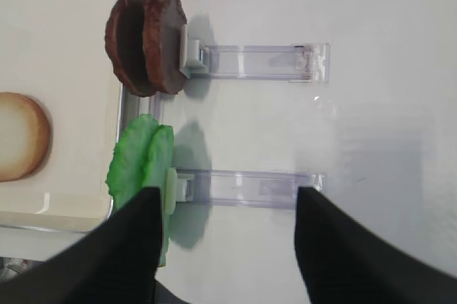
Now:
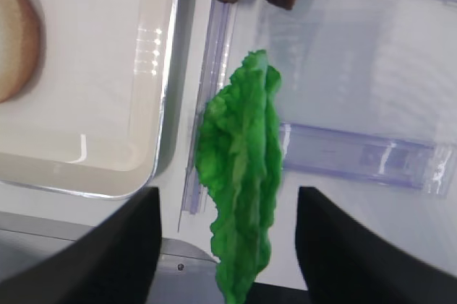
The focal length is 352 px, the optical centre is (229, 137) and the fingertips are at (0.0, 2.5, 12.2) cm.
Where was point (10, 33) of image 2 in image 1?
[30, 133]
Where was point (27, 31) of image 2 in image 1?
[40, 131]
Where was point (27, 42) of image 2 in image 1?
[40, 137]
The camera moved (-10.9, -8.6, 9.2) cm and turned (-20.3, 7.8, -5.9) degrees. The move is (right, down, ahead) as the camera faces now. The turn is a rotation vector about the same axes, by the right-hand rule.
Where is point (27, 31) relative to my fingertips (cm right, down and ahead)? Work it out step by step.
Match in image 1: (40, 131)
Lens distortion: small
With the camera's turn undone = (40, 131) rotated by (20.3, -7.8, 5.9) degrees = (-39, -34)
Shift in x = -39 − 27 = -66 px
Pixels from centre = -39 − 229 = -268 px
Depth = (focal length × move right − pixels from centre × move ahead) / shift = (352 × (-10.9) − (-268) × 9.2) / (-66) = (-3836.8 − (-2465.6)) / (-66) = -1371.2 / (-66) = 20.8 cm
Right of the camera ≈ -11.8 cm
Down from the camera ≈ -6.2 cm
From the fingertips = (right, down, depth) − fingertips = (-11.8, -6.2, 20.8) − (0.0, 2.5, 12.2) = (-11.8, -8.7, 8.6) cm
Would the fingertips close on that exact spot? no
